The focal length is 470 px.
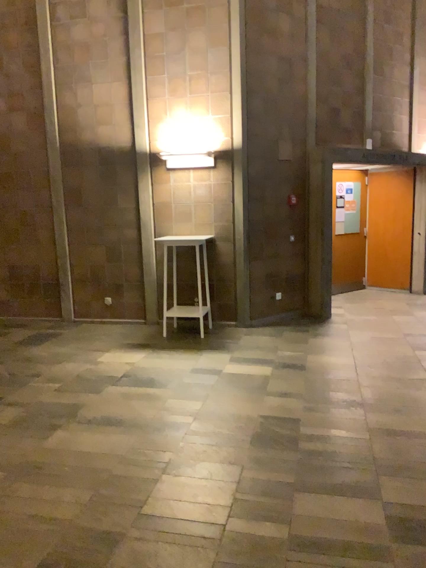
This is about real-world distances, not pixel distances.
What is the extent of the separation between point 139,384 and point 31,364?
137 centimetres

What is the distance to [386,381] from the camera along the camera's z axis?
13.3 ft

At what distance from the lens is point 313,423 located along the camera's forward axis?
3318 millimetres

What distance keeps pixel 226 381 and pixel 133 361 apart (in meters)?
1.09

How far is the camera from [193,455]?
2.93 metres

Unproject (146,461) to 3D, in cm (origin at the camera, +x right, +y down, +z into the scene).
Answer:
(-40, 111, 286)

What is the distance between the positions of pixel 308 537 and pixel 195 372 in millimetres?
2296

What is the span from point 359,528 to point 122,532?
1124 mm

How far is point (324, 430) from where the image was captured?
3217 millimetres

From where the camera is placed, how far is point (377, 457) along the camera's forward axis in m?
2.86

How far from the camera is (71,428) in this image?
10.9ft

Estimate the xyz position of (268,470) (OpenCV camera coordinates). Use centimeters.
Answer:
(33, 112, 275)

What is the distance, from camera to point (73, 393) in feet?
13.0

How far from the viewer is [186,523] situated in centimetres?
229

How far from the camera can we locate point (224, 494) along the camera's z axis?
253 centimetres

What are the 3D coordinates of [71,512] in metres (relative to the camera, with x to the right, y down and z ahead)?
(-0.72, 1.19, 2.39)
